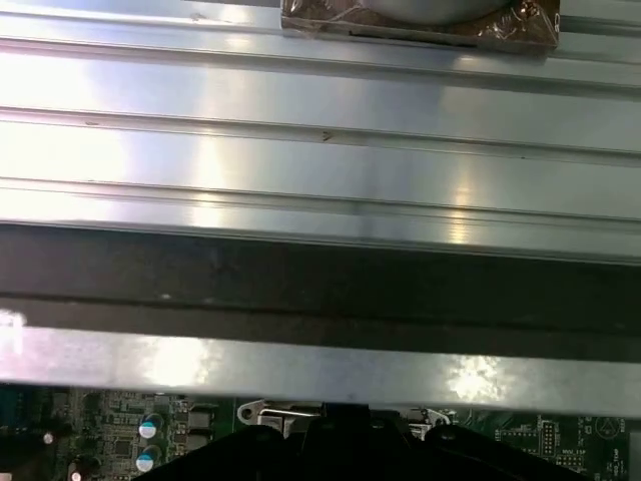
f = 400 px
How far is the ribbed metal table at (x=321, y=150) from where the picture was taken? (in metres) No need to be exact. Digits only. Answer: 0.23
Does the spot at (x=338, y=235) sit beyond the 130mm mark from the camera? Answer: yep
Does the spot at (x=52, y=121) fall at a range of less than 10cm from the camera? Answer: nope
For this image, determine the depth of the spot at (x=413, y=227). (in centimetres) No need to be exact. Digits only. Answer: 23
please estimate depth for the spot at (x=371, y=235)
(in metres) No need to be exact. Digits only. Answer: 0.23
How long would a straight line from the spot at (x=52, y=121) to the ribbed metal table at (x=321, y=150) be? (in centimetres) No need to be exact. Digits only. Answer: 15
